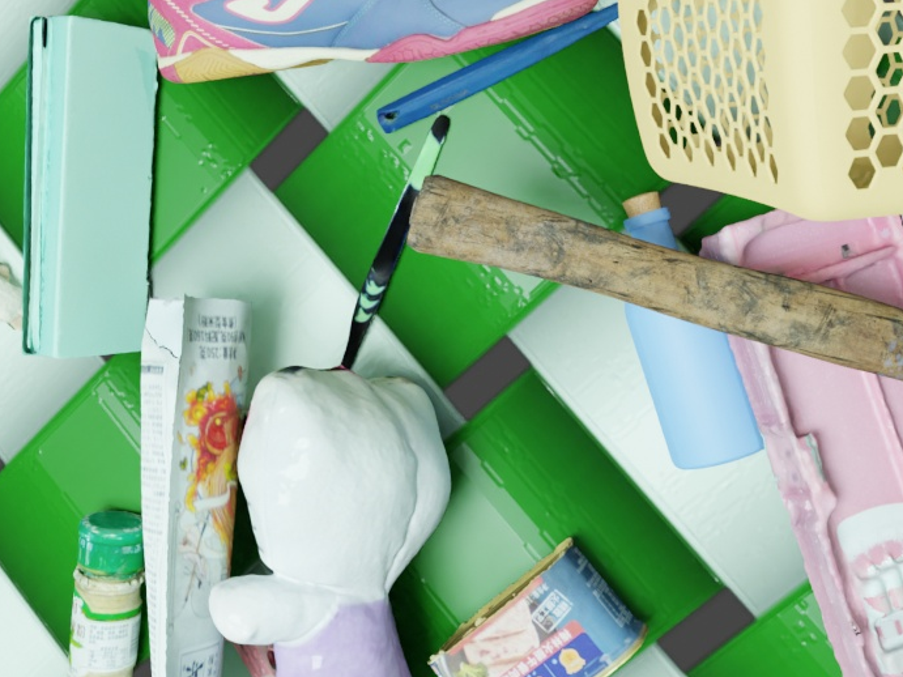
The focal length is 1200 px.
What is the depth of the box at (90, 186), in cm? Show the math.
Endpoints: (92, 18), (85, 357)
True size ≈ 19.2 cm
Apparent size = √((92 − 85)² + (357 − 18)²) = 339 px
Depth = focal length × true size ÷ apparent size = 1200 × 19.2 ÷ 339 = 68.0 cm
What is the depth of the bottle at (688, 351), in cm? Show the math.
Endpoints: (632, 197), (722, 465)
True size ≈ 13.5 cm
Apparent size = √((722 − 632)² + (465 − 197)²) = 283 px
Depth = focal length × true size ÷ apparent size = 1200 × 13.5 ÷ 283 = 57.2 cm
